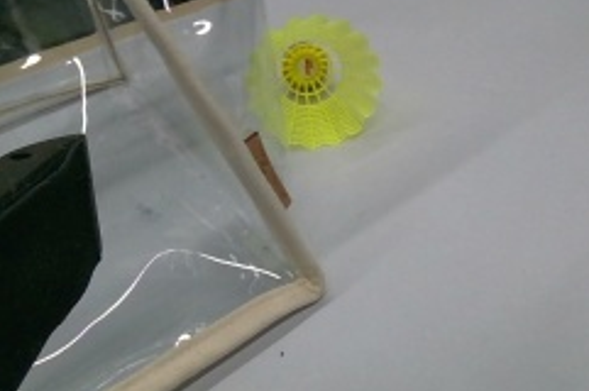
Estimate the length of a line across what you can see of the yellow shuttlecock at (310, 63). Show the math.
Actual span ≈ 6.4 cm
Opposite edges: (303, 17), (325, 145)
Span in pixels = √((325 − 303)² + (145 − 17)²) = 130 px
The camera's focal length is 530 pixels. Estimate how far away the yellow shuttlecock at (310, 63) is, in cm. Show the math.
Distance = focal length × actual span / span in pixels = 530 × 6.4 / 130 = 26.1 cm
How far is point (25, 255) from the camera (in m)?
0.072
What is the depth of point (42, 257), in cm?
7.6
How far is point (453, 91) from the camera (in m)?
0.297
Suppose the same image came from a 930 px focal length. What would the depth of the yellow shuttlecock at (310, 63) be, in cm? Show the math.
Distance = focal length × actual span / span in pixels = 930 × 6.4 / 130 = 45.8 cm
